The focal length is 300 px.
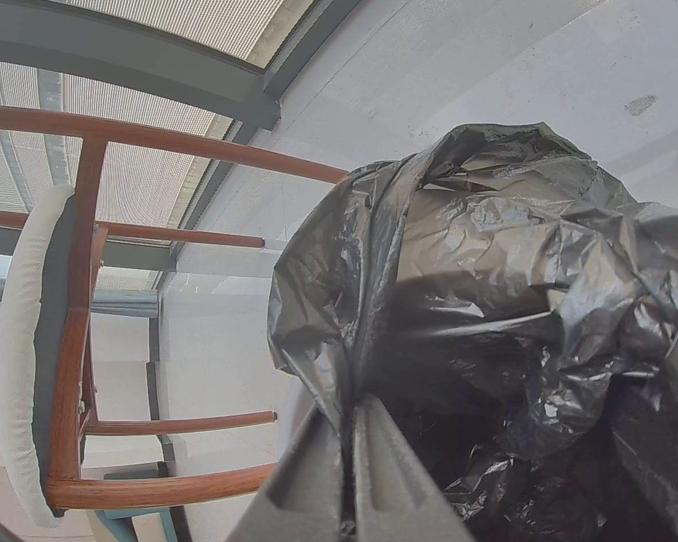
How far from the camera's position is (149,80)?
52.2 centimetres

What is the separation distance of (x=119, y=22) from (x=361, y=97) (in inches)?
25.05

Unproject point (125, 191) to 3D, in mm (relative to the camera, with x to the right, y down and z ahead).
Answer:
(-910, -318, 1067)

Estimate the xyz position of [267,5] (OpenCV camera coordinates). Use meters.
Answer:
(-0.181, -0.631, 0.539)

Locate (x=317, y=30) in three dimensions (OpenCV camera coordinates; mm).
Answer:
(-53, -539, 540)

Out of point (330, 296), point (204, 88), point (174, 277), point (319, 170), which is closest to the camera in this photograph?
point (330, 296)

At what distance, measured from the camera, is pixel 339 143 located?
0.517 metres

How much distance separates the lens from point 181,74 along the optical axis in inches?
21.99

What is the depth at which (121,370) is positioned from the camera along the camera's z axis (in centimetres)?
208.1

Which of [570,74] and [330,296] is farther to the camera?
[570,74]

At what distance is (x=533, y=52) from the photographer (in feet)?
0.803

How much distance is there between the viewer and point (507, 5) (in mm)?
257

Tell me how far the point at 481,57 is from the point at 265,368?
74.8 cm

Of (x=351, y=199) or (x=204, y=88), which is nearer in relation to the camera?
(x=351, y=199)

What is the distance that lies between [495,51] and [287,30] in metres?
0.580

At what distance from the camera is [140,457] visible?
1902mm

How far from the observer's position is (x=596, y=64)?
0.638ft

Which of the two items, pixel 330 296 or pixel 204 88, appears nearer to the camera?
pixel 330 296

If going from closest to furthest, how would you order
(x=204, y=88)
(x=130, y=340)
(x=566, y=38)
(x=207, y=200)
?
(x=566, y=38), (x=204, y=88), (x=207, y=200), (x=130, y=340)

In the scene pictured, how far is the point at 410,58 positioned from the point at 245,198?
0.629 meters

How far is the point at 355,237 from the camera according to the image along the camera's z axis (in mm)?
106

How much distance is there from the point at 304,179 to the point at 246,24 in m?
0.450

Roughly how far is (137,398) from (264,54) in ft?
9.058
